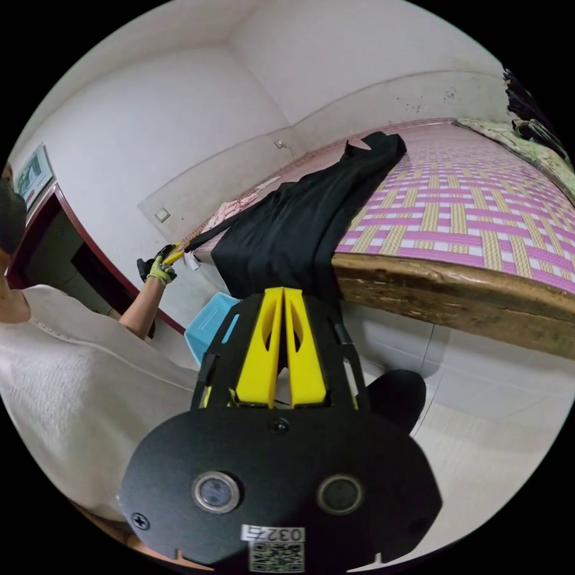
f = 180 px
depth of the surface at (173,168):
4 feet.
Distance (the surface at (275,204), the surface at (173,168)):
5 feet.
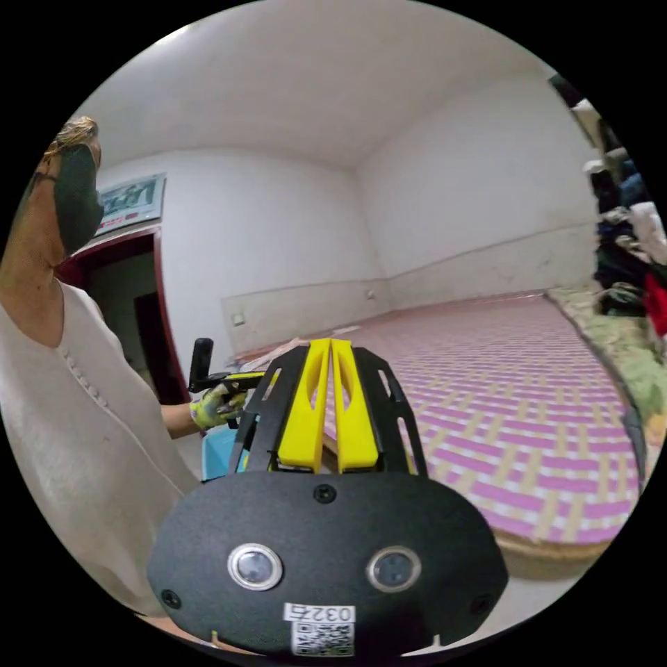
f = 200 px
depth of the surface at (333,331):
7 feet.
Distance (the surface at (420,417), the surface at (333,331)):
6 feet.
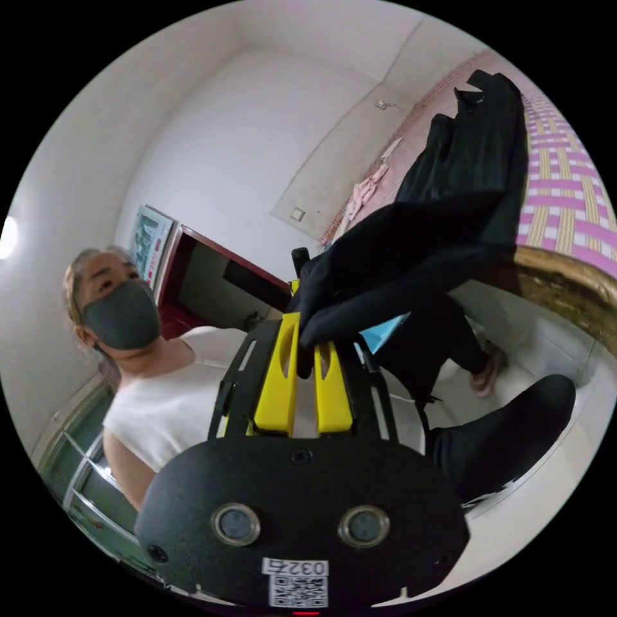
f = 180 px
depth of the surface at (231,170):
4 feet.
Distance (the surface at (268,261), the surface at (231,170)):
3 feet.
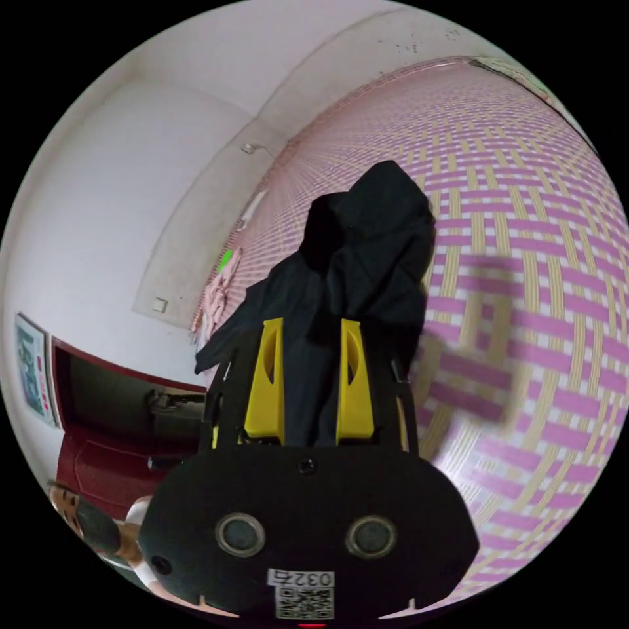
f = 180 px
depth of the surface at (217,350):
2 feet.
